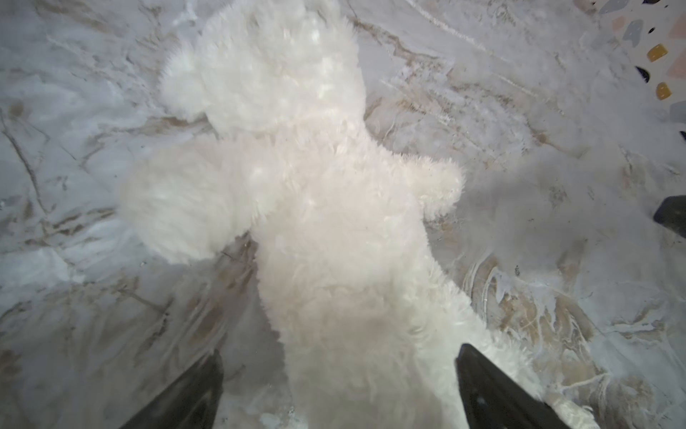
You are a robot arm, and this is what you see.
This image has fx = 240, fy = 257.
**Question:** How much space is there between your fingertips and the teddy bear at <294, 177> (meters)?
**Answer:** From the end effector fingertips to the teddy bear at <294, 177> it is 0.083 meters.

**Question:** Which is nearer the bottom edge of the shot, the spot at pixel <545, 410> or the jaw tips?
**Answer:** The spot at pixel <545, 410> is nearer the bottom of the shot than the jaw tips.

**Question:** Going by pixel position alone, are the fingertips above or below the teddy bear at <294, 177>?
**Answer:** The fingertips appear below the teddy bear at <294, 177> in the photo.

